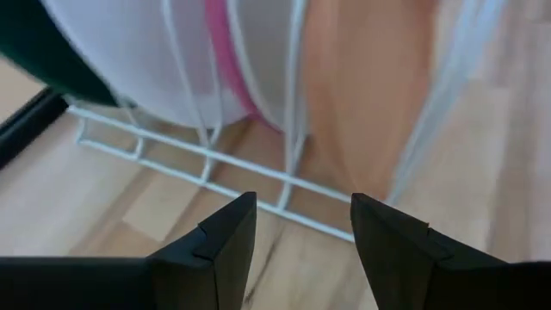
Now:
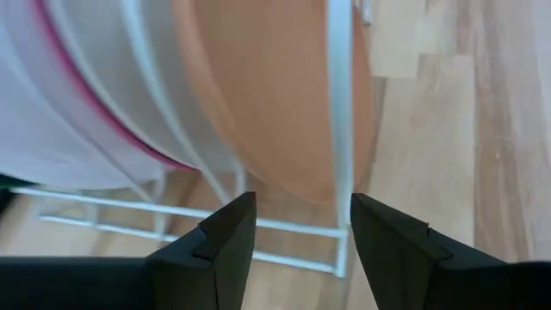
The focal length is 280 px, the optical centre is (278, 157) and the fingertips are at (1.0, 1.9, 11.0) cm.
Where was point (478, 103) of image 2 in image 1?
[508, 130]
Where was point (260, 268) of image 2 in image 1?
[293, 228]
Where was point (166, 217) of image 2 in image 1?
[213, 163]
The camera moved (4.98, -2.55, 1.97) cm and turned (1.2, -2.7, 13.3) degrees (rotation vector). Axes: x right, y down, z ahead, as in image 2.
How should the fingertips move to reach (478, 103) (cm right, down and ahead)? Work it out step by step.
In image 1: (508, 130)
Lens distortion: small
Without the rotation = (508, 130) rotated by (-1.2, 2.7, -13.3) degrees = (518, 79)
Disparity in x = 518 - 478 = 40 px
Pixels from centre = 518 - 278 = 240 px
Depth = (focal length × move right - pixels from centre × move ahead) / disparity = (280 × 4.98 - 240 × 1.97) / 40 = (1394.4 - 472.8) / 40 = 921.6 / 40 = 23.0 cm
Right of the camera ≈ 16.7 cm
Down from the camera ≈ -4.5 cm
Offset = (right, down, depth) - fingertips = (16.7, -4.5, 23.0) - (1.0, 1.9, 11.0) = (15.7, -6.4, 12.0) cm
Between the fingers? no
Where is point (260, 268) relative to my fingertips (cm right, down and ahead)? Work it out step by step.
In image 1: (293, 228)
Lens distortion: small
Without the rotation = (293, 228) rotated by (-1.2, 2.7, -13.3) degrees = (323, 228)
Disparity in x = 323 - 260 = 63 px
Pixels from centre = 323 - 278 = 45 px
Depth = (focal length × move right - pixels from centre × move ahead) / disparity = (280 × 4.98 - 45 × 1.97) / 63 = (1394.4 - 88.65) / 63 = 1305.75 / 63 = 20.7 cm
Right of the camera = (x - centre x) × depth / focal length = (260 - 278) × 20.7 / 280 = -1.3 cm
Down from the camera = (y - centre y) × depth / focal length = (268 - 157) × 20.7 / 280 = 8.2 cm
Offset = (right, down, depth) - fingertips = (-1.3, 8.2, 20.7) - (1.0, 1.9, 11.0) = (-2.3, 6.3, 9.7) cm
Between the fingers? no
